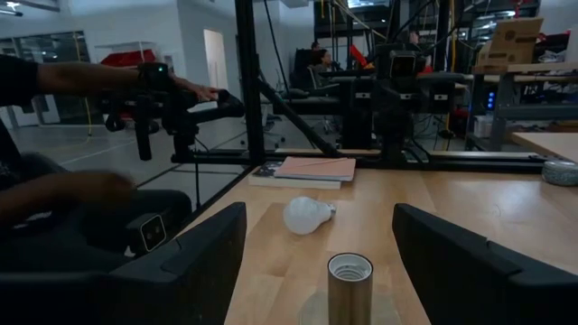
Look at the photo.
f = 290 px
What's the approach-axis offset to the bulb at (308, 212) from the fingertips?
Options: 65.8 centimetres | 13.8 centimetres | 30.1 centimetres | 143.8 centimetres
30.1 centimetres

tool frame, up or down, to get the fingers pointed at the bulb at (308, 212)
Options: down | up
down

